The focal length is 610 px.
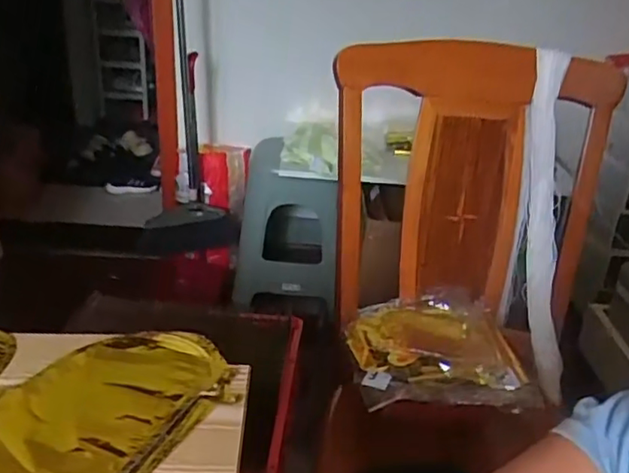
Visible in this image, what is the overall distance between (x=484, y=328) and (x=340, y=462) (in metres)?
0.329

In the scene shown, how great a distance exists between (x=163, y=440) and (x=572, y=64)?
3.073 feet

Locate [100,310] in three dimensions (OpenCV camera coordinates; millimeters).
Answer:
(-358, 124, 1022)

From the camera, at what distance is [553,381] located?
40.82 inches

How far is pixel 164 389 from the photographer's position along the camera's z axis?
0.467 meters

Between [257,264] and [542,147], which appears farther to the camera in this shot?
[257,264]

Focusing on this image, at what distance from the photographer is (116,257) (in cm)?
217.5

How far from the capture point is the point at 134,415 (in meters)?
0.440

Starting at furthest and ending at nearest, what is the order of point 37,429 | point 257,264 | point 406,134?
point 406,134, point 257,264, point 37,429

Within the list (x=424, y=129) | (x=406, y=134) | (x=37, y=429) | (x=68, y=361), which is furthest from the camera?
(x=406, y=134)

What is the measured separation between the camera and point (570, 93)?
1.044m

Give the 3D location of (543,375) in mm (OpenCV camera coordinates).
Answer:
(396, 240, 1035)

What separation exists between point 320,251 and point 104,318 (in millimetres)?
1278

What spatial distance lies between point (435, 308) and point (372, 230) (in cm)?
95.5

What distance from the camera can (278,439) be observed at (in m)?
0.853

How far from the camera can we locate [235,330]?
104.2cm

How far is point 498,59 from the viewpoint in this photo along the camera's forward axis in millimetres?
1042

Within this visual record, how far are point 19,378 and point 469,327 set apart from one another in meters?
0.731

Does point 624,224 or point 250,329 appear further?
point 624,224

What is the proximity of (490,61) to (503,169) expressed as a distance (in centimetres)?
19.5

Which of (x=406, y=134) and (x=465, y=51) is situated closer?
(x=465, y=51)

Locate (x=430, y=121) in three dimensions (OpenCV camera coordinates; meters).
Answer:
(0.196, -0.193, 1.016)

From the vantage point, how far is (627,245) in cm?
223.2
